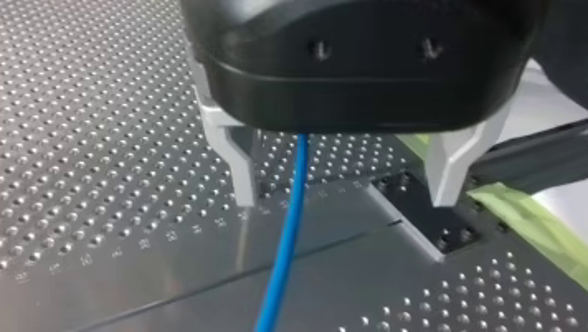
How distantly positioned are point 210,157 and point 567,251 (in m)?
0.330

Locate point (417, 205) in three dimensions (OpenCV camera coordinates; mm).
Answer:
(111, 36, 450)

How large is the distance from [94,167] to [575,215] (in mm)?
445

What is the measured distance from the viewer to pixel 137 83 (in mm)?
545

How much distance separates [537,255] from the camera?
16.85 inches

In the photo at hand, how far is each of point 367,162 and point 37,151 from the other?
29.8 cm

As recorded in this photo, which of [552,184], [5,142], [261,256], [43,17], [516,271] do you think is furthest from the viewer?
[43,17]

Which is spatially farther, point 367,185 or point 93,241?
point 367,185

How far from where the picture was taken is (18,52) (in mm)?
557

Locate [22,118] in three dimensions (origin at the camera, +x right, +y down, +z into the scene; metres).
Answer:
(-0.246, -0.043, 0.464)

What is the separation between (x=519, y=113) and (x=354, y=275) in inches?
15.80

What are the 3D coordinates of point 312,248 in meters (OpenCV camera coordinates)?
(0.015, 0.065, 0.392)

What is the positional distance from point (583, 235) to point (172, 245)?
0.369 m

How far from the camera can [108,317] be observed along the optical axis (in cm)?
31.6

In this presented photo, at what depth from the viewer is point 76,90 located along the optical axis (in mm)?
516

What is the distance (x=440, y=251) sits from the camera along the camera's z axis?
15.98 inches

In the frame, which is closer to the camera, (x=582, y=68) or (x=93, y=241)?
(x=93, y=241)

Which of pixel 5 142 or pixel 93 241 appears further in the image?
pixel 5 142

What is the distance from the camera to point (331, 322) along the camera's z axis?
339 mm

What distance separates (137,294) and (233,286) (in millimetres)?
63

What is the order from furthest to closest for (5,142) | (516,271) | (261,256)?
(5,142) → (516,271) → (261,256)

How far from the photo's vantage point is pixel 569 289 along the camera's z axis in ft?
1.317

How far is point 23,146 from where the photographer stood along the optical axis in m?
0.434
